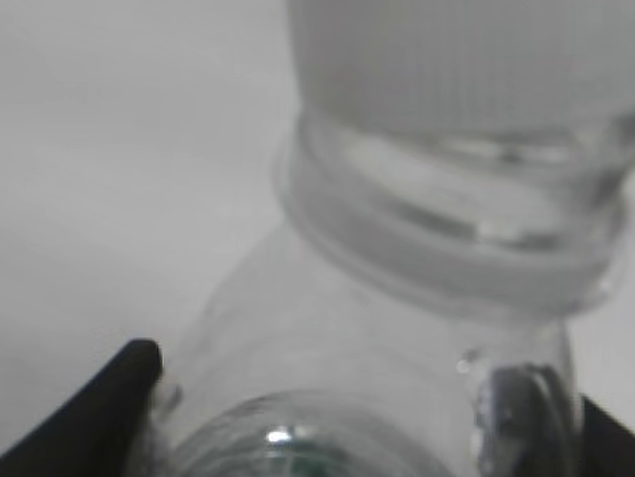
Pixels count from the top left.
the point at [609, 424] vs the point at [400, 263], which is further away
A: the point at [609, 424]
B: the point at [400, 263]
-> B
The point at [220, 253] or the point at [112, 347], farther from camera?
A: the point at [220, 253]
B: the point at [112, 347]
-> A
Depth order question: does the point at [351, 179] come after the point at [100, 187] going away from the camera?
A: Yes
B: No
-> A
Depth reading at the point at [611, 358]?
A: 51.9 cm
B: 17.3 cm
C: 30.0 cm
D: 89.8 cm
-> C
